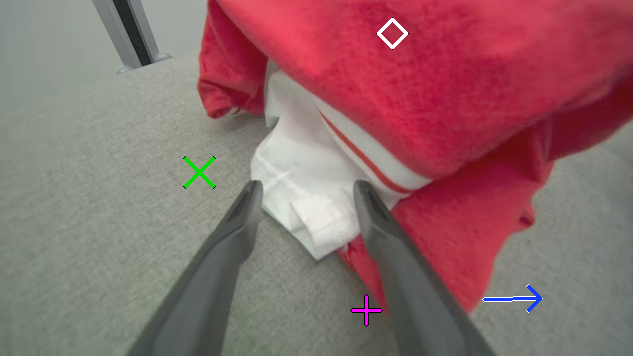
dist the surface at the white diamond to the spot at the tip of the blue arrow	13 cm
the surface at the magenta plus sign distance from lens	10 cm
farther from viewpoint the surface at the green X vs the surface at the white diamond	the surface at the green X
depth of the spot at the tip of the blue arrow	11 cm
